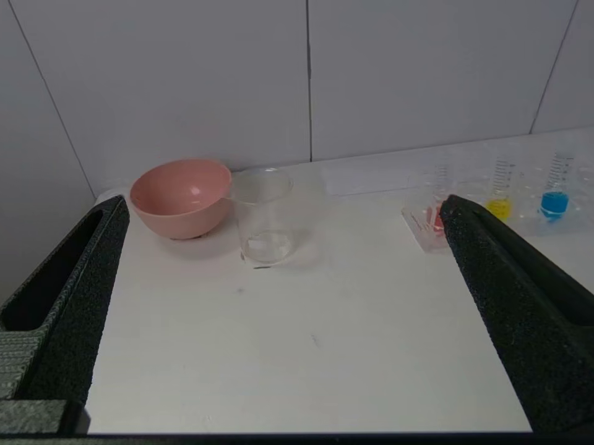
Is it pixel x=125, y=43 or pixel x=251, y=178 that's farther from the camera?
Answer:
pixel x=251, y=178
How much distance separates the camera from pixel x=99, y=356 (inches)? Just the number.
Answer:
16.8
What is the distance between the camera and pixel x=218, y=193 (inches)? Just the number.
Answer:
23.8
